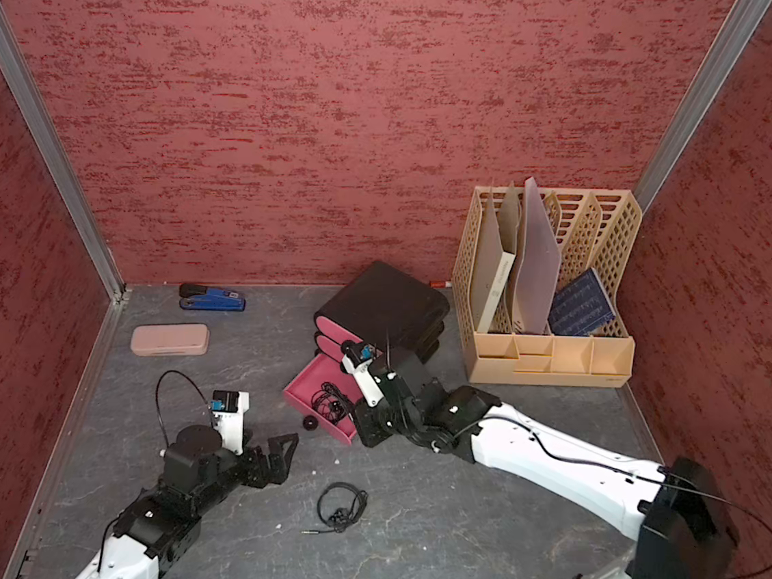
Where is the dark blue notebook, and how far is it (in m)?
(582, 305), 1.034 m
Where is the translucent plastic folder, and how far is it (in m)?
(540, 258), 1.013 m
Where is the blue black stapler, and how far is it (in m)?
(193, 296), 1.187 m
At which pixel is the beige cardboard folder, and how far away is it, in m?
(493, 271), 0.912 m
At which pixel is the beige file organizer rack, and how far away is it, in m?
(538, 277), 1.033 m
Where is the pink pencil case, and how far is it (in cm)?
(148, 340), 110.8 cm
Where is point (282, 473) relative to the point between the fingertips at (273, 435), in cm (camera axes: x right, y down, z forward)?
2.4, 3.6, -9.2
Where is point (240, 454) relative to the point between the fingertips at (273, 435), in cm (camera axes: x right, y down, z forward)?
-3.6, 0.7, -9.7
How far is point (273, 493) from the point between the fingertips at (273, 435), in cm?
15.2
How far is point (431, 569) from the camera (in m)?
0.826
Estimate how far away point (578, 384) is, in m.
1.053
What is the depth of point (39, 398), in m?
0.953
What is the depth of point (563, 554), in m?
0.842
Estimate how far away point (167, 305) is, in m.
1.196
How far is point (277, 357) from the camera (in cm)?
110.2
